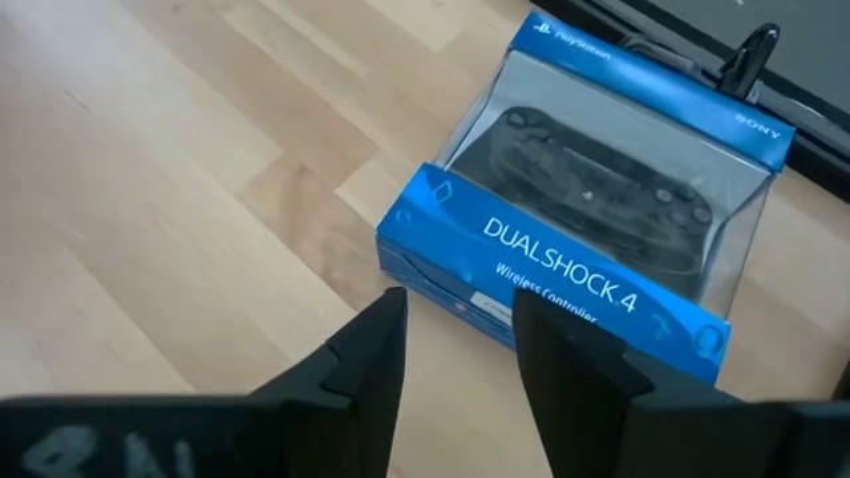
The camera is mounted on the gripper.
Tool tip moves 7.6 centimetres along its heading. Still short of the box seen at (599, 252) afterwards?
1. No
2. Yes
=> 2
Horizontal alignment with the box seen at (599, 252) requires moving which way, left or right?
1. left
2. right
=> 2
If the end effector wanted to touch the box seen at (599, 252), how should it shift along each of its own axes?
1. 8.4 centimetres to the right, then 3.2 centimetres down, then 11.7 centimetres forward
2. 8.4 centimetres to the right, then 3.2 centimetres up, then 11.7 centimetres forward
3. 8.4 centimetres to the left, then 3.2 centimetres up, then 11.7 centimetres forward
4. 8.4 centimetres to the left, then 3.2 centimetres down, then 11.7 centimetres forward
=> 1
